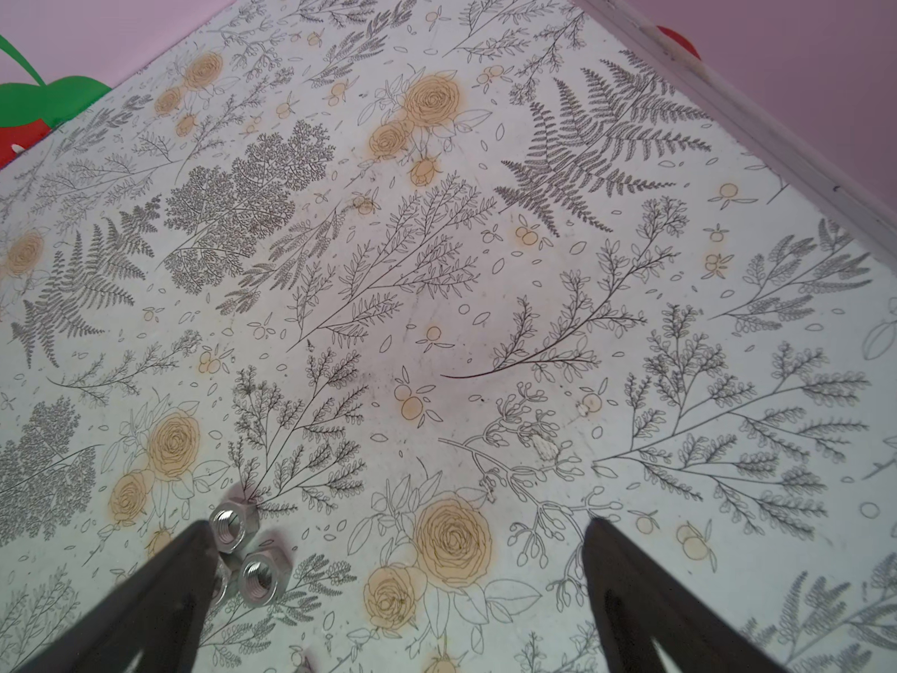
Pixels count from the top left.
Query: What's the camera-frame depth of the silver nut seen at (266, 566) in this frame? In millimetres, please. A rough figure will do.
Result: Approximately 207 mm.
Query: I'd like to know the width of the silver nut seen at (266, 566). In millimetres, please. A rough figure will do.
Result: That'd be about 27 mm.
